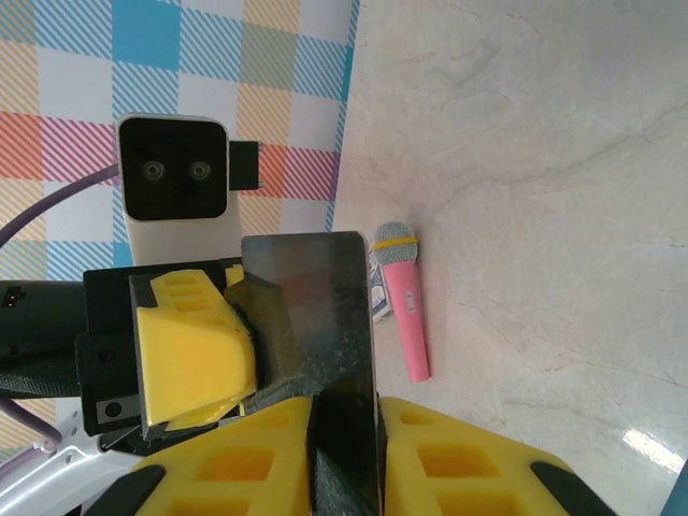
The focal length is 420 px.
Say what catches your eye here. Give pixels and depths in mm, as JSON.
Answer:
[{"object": "dark card", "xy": [309, 306], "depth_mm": 92}]

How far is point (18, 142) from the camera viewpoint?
57.1 centimetres

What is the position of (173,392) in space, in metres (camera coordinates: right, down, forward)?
(-0.045, 0.037, 0.116)

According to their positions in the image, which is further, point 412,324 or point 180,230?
point 412,324

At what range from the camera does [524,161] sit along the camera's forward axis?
347 millimetres

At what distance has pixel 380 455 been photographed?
78mm

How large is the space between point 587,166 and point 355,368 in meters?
0.289

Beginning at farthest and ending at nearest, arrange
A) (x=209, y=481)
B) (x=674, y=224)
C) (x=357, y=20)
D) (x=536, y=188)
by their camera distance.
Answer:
(x=357, y=20) > (x=536, y=188) > (x=674, y=224) > (x=209, y=481)

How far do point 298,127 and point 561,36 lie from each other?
1.531 feet

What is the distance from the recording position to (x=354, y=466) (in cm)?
8.2

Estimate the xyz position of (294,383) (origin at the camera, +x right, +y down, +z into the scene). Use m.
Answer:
(-0.010, 0.029, 0.098)

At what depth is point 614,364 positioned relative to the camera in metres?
0.277

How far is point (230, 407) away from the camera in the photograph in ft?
0.412

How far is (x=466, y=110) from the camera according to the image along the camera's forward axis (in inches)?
16.28

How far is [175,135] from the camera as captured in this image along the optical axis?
169 mm

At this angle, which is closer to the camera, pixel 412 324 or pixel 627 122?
pixel 627 122

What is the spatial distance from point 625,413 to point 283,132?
1.984ft

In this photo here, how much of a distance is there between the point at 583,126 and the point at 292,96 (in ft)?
1.647
